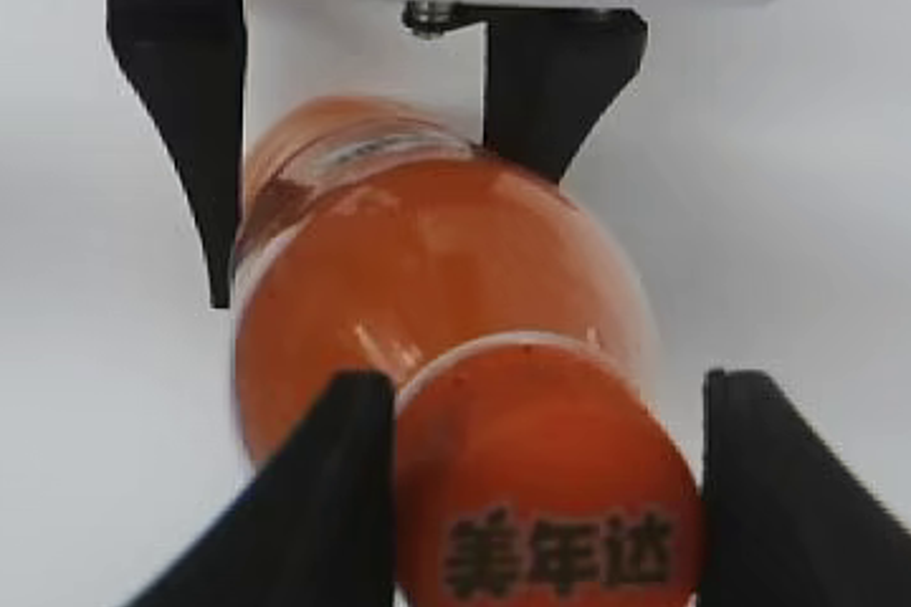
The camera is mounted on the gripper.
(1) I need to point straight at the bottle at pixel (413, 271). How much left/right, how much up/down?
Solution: 1.6 cm left / 0.4 cm up.
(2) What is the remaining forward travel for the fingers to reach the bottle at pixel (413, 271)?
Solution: 3.5 cm.
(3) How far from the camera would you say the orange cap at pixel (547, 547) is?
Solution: 10.9 cm.
